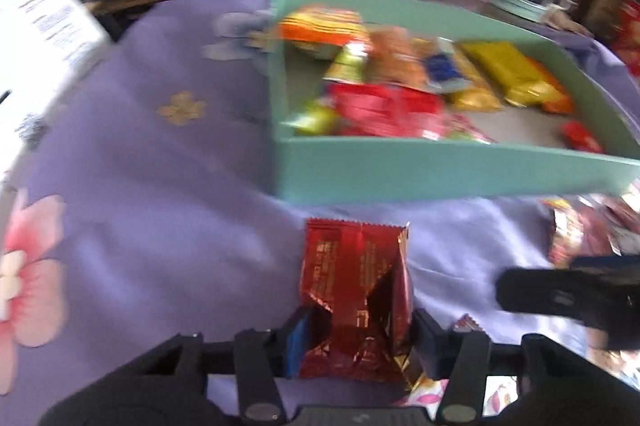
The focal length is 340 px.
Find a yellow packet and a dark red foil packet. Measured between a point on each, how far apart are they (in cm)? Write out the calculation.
Yellow packet: pixel (525, 87), depth ≈ 31.3 cm
Dark red foil packet: pixel (355, 275), depth ≈ 14.9 cm
Gap in the image plane ≈ 26.0 cm
Depth gap = 31.3 − 14.9 = 16.4 cm
Distance = √(gap in the image plane² + depth gap²) = √(26.0² + 16.4²) = 30.7 cm
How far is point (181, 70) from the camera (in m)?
0.26
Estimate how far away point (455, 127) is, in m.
0.26
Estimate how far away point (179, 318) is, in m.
0.16
